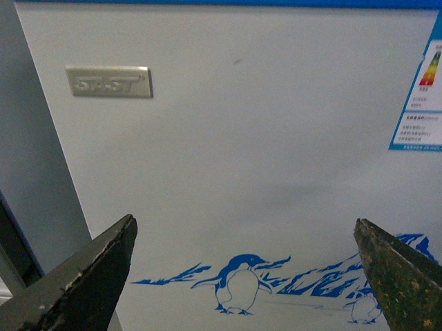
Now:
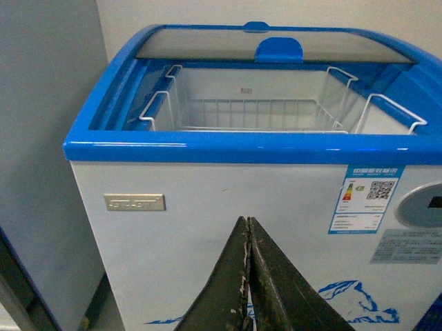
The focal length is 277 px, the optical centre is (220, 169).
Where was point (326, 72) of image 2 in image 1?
hidden
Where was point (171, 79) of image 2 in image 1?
hidden
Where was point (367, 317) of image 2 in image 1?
hidden
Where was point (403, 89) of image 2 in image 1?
hidden
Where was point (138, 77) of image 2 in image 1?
hidden
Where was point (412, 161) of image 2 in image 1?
out of view
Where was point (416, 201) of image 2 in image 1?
out of view
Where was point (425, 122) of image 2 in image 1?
out of view
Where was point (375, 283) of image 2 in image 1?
hidden
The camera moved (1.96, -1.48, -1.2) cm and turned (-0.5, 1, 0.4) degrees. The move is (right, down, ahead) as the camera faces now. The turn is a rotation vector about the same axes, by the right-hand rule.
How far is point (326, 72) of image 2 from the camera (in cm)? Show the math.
In image 1: hidden, so can't triangulate
Estimated depth ≈ 69.9 cm
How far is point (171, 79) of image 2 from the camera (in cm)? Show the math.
In image 1: hidden, so can't triangulate
Estimated depth ≈ 56.7 cm
